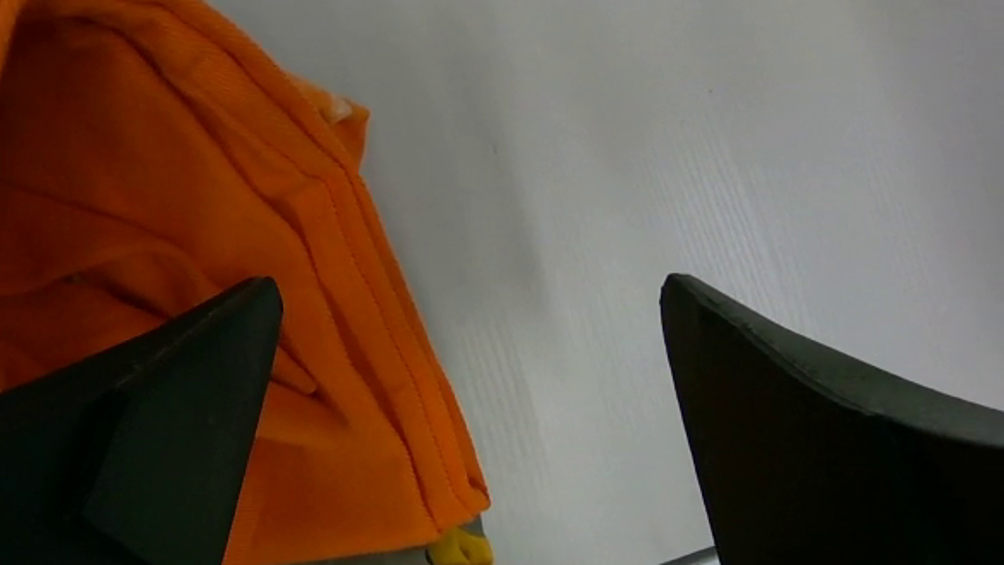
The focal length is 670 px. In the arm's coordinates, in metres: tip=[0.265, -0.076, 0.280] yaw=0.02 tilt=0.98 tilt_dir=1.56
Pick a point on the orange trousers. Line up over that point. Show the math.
Orange trousers: at (163, 220)
Where the gripper would land: (457, 280)
Offset right in the image ≈ -0.093 m
Offset up in the image ≈ 0.021 m
Image right, in the arm's axes = (cos(yaw), sin(yaw)) = (cos(0.02), sin(0.02)) = (1.000, 0.020)
Image up, in the arm's axes = (-sin(yaw), cos(yaw)) = (-0.020, 1.000)
Move = offset right × image right + offset up × image up = -0.093 × (1.000, 0.020) + 0.021 × (-0.020, 1.000) = (-0.093, 0.019) m
Target = tip + move = (0.265, -0.076) + (-0.093, 0.019) = (0.172, -0.057) m
Length of the move = √((-0.093)² + 0.019²) = 0.095 m
Lined up to begin with (within 0.02 m)? 0.095 ≥ 0.02, so no
